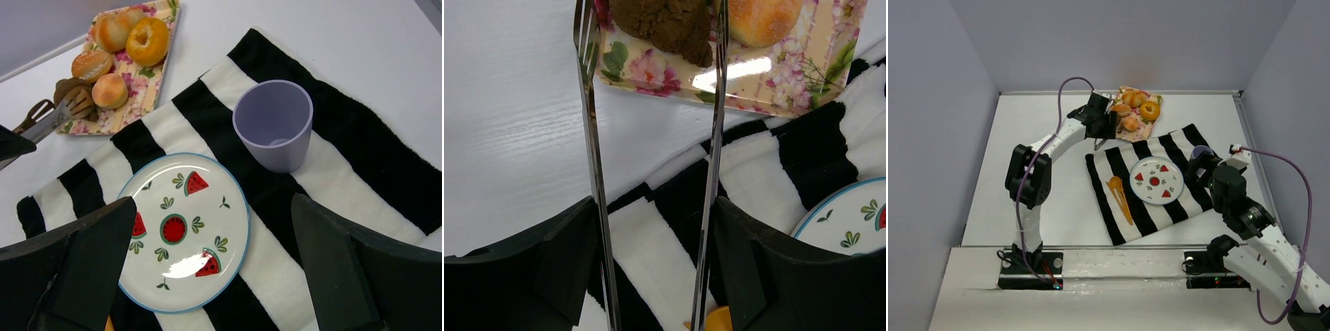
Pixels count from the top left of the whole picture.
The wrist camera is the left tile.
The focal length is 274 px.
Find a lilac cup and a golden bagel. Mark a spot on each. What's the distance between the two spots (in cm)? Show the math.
Lilac cup: at (273, 124), depth ≈ 33.1 cm
Golden bagel: at (147, 39), depth ≈ 46.3 cm
Offset in the image plane ≈ 25.1 cm
Depth offset = 46.3 − 33.1 = 13.2 cm
Straight-line distance = √(offset in the image plane² + depth offset²) = √(25.1² + 13.2²) = 28.4 cm
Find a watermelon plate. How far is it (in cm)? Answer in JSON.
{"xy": [208, 208], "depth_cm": 35.9}
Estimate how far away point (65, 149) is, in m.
0.495
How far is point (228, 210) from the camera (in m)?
0.348
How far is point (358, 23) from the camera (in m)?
0.393
